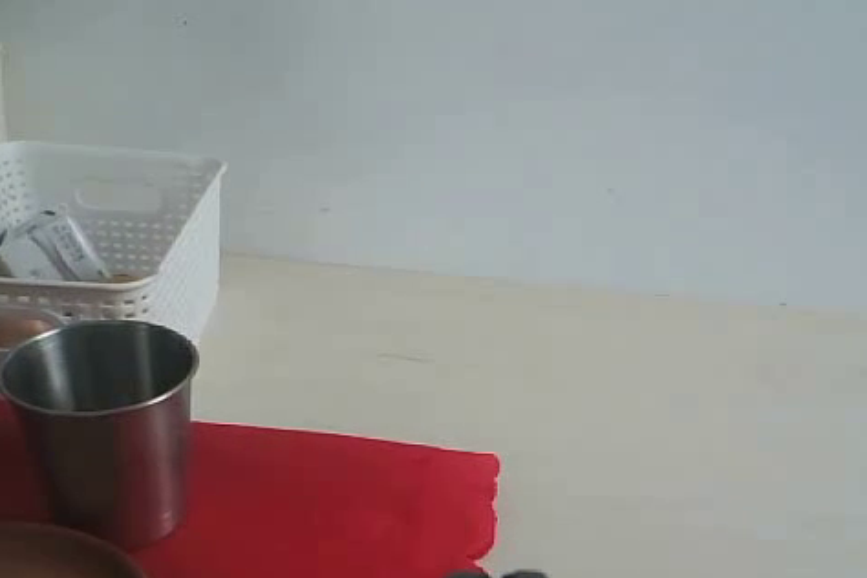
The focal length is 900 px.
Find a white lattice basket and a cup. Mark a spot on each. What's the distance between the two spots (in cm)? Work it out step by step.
White lattice basket: pixel (147, 207), depth ≈ 62.2 cm
Cup: pixel (97, 390), depth ≈ 41.4 cm
Offset in the image plane ≈ 13.6 cm
Depth offset = 62.2 - 41.4 = 20.8 cm
Total distance = √(offset in the image plane² + depth offset²) = √(13.6² + 20.8²) = 24.9 cm
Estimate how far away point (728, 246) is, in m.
0.676
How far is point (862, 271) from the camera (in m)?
0.681
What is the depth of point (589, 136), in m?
0.638
